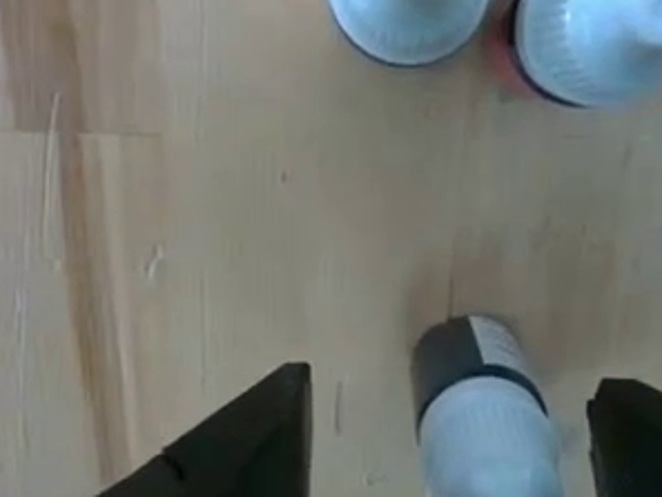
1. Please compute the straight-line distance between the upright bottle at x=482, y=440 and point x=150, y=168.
The vector from the upright bottle at x=482, y=440 to point x=150, y=168 has a length of 6.6 cm.
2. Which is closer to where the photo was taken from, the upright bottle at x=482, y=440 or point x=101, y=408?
Comparing the upright bottle at x=482, y=440 with point x=101, y=408, the nearer to the camera is the upright bottle at x=482, y=440.
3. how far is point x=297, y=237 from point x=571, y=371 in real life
The estimated distance from point x=297, y=237 to point x=571, y=371 is 5.1 cm.
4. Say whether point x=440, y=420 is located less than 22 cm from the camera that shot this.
yes
